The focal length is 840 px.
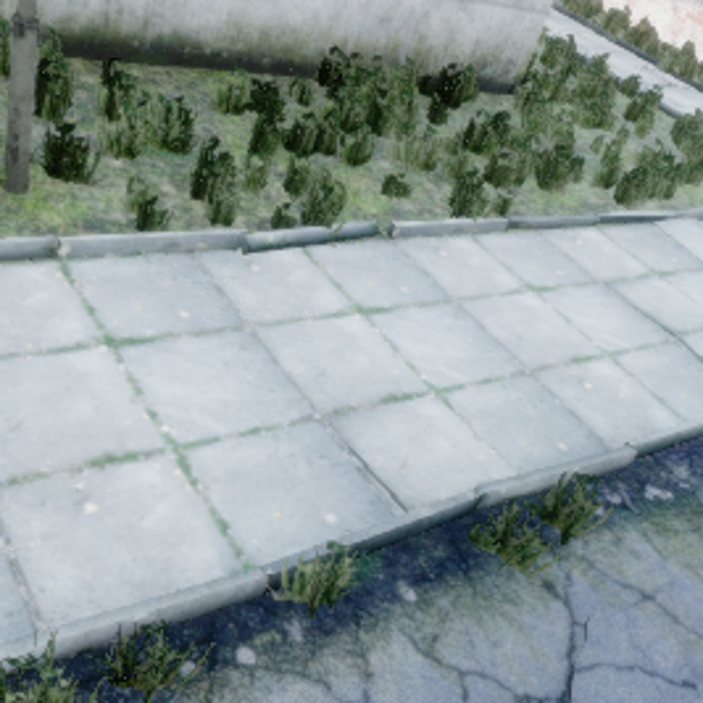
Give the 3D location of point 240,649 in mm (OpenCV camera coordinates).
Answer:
(-501, 1387, 3973)

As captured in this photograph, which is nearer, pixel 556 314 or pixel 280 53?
pixel 556 314

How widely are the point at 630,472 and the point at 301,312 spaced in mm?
2692

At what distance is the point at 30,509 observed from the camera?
4.31m

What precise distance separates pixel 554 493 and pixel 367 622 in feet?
4.91

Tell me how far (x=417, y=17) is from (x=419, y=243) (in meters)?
4.73

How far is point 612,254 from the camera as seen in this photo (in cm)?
903

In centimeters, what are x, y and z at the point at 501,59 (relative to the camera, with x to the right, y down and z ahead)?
(228, -436, 1244)

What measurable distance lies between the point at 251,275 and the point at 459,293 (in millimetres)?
1863

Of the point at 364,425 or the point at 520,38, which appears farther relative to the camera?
the point at 520,38

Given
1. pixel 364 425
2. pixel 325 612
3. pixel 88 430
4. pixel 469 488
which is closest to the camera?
pixel 325 612

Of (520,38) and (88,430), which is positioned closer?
(88,430)

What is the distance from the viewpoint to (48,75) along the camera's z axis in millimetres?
8151

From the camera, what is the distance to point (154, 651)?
12.2ft

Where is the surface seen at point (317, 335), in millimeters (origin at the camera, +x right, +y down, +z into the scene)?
(-229, -115, 6225)

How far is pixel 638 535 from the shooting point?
5.36m

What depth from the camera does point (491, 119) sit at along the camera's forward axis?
33.3ft

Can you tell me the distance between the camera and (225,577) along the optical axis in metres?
4.10

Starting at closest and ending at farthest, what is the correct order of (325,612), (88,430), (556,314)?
(325,612), (88,430), (556,314)

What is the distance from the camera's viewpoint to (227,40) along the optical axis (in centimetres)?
999

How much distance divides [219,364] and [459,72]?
24.1 ft

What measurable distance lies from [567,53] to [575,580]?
1378 cm

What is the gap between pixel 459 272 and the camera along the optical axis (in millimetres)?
7674
